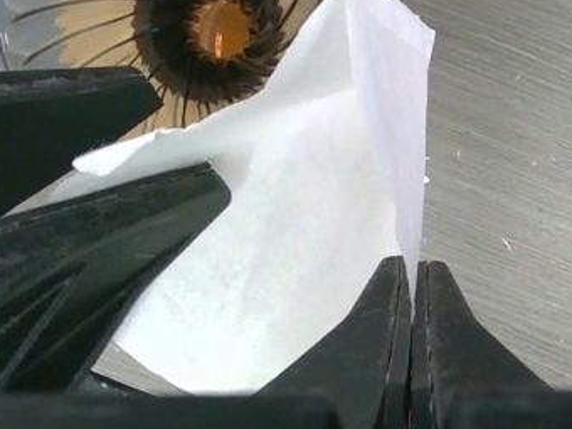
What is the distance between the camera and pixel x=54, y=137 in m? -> 0.163 metres.
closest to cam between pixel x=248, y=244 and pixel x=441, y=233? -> Pixel x=248, y=244.
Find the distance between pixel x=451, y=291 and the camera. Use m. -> 0.118 metres.
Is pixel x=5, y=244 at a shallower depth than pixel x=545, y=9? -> Yes.
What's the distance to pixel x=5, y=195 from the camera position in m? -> 0.169 metres.
